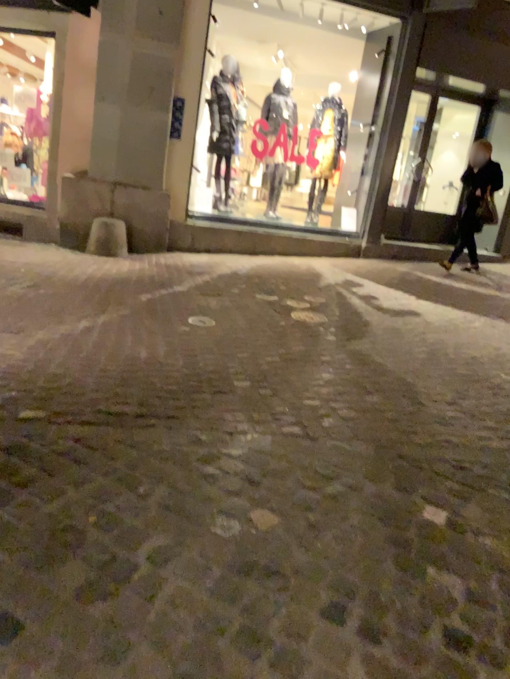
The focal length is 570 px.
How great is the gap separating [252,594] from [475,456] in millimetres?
1312

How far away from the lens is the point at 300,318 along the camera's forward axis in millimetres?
4492

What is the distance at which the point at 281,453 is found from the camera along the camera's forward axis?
89.4 inches

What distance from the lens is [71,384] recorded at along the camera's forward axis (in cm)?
272

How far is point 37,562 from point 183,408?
1.09m

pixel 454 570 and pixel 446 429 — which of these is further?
pixel 446 429

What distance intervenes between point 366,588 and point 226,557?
0.41 metres

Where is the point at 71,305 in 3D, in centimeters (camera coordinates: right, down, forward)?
(-136, -20, 424)

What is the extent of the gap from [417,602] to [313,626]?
0.32m

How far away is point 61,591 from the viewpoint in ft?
4.86

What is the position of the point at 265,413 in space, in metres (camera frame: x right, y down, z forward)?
(0.05, 0.38, 2.63)

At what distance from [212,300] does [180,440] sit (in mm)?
2654

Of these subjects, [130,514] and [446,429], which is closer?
[130,514]

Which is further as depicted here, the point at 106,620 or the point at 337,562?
the point at 337,562

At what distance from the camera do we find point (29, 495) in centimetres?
183

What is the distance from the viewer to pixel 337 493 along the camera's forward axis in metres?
2.03

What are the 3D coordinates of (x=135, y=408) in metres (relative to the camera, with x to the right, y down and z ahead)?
(-0.53, 0.34, 2.52)

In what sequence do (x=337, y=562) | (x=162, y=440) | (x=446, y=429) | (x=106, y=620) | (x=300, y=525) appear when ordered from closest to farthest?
(x=106, y=620) < (x=337, y=562) < (x=300, y=525) < (x=162, y=440) < (x=446, y=429)

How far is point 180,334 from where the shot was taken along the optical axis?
3764 mm

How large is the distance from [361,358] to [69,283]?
8.77ft

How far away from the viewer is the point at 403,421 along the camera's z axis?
2.71 metres

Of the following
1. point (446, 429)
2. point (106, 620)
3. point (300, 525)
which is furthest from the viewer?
point (446, 429)

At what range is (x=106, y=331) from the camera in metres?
3.66
